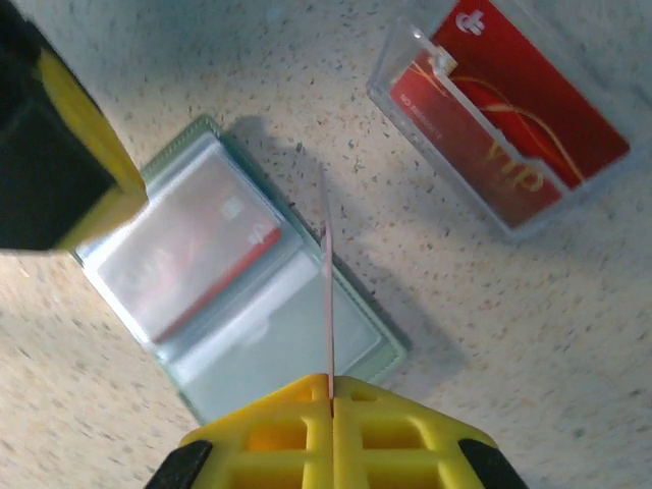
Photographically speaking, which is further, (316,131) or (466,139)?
(316,131)

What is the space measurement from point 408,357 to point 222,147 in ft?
0.457

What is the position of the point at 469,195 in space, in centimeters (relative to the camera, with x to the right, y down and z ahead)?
(6.8, -2.6, 19.1)

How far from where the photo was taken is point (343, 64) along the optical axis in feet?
0.661

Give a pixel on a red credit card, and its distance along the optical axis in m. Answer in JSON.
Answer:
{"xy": [189, 239], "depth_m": 0.195}

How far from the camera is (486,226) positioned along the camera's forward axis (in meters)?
0.190

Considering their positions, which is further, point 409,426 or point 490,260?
point 490,260

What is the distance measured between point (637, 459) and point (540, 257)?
100mm

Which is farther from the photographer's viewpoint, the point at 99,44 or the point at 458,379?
the point at 99,44

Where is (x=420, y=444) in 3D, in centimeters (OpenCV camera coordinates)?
(1.6, 3.3, 6.7)

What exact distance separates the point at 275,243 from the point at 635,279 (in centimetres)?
16.7

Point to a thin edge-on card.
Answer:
[328, 285]

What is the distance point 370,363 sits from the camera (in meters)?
0.191

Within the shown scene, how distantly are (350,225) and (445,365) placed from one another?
0.081 m

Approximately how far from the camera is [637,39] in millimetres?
184

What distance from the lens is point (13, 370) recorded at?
0.216 meters

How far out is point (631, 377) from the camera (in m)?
0.180

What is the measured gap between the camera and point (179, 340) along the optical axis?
0.200 meters

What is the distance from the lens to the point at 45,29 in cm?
22.4
